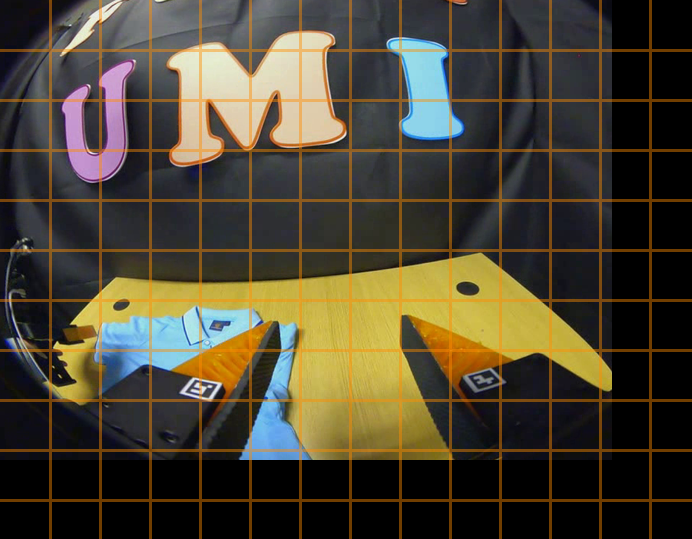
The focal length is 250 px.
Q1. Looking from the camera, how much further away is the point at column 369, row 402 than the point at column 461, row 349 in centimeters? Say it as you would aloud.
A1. fifteen centimetres

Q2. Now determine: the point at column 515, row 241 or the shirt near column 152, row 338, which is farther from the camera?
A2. the point at column 515, row 241

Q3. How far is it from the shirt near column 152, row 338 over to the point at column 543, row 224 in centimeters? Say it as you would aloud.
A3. one hundred fourteen centimetres

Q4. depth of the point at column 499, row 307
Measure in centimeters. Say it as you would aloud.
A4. thirty-five centimetres

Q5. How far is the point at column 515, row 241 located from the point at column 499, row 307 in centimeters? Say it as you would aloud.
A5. forty-four centimetres

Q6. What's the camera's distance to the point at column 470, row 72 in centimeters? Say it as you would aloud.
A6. thirty-nine centimetres

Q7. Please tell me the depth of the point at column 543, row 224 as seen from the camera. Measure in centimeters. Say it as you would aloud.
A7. fifty-three centimetres

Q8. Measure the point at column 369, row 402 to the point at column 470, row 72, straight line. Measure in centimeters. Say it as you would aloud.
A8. eighty-one centimetres

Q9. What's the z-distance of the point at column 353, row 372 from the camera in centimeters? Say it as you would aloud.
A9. thirty centimetres

